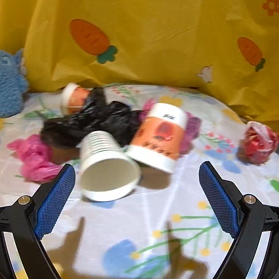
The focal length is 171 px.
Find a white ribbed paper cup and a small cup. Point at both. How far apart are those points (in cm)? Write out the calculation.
White ribbed paper cup: at (106, 167), depth ≈ 17.7 cm
Small cup: at (72, 96), depth ≈ 31.3 cm
Offset across the image ≈ 13.4 cm
Depth offset = 31.3 - 17.7 = 13.6 cm
Straight-line distance = √(offset across the image² + depth offset²) = √(13.4² + 13.6²) = 19.1 cm
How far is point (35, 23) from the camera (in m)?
0.292
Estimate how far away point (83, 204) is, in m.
0.182
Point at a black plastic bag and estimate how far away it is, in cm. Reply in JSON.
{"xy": [94, 120], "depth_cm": 27.6}
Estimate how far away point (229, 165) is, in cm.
26.9
